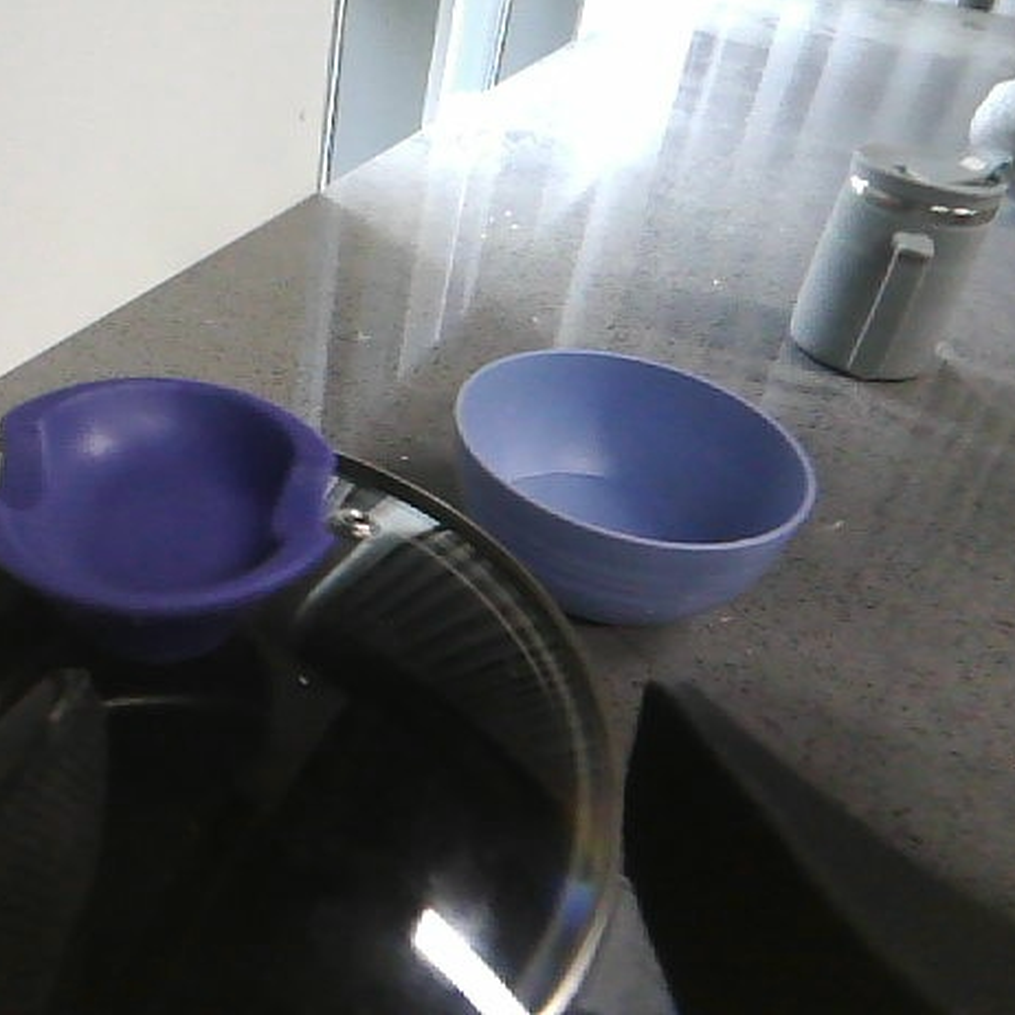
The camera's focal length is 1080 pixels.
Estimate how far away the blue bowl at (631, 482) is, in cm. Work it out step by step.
Real size: about 14.8 cm
Opposite edges: (512, 357), (745, 590)
Size in the image = sqrt((745 - 512)^2 + (590 - 357)^2) = 330 px
Distance = focal length * real size / size in the image = 1080 * 14.8 / 330 = 48.4 cm
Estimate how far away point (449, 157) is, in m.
0.942
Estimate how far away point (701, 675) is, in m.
0.439
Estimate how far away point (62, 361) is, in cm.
56.1
